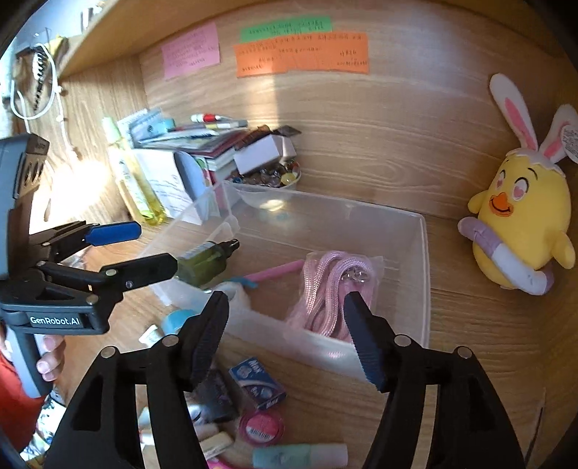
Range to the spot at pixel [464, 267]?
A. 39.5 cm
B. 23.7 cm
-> B
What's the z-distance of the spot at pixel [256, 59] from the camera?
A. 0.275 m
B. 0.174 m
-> A
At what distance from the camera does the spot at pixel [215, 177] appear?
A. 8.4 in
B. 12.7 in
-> B
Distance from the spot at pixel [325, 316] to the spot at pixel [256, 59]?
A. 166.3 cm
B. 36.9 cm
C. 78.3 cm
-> B
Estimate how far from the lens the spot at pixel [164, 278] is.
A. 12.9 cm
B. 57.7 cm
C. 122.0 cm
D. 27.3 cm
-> A
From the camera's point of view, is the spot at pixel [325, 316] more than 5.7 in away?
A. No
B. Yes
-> B
